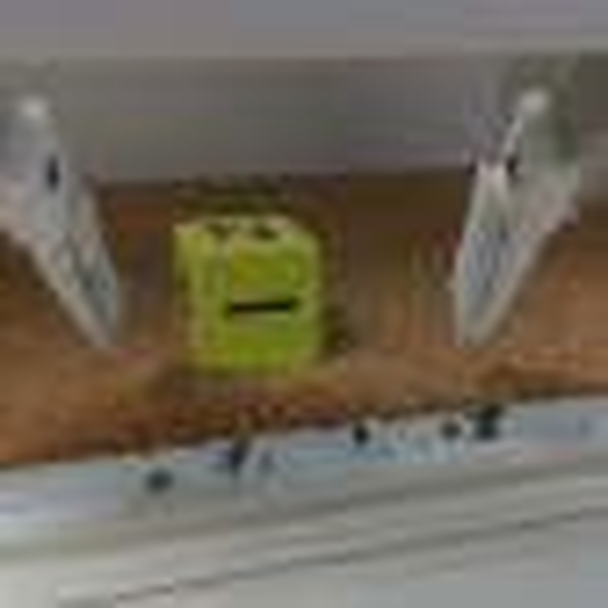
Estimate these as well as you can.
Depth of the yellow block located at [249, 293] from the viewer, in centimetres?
Approximately 19.8 cm
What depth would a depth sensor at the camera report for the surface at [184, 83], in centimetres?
Approximately 45.5 cm
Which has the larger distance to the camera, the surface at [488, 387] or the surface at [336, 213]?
The surface at [336, 213]
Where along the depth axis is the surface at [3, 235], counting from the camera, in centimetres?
Approximately 32.8 cm
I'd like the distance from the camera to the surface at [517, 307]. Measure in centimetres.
Approximately 25.4 cm
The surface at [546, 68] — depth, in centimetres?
Approximately 47.7 cm
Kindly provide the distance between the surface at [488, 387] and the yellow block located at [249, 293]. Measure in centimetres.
Approximately 6.7 cm
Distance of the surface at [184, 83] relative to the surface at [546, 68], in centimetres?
Approximately 22.3 cm
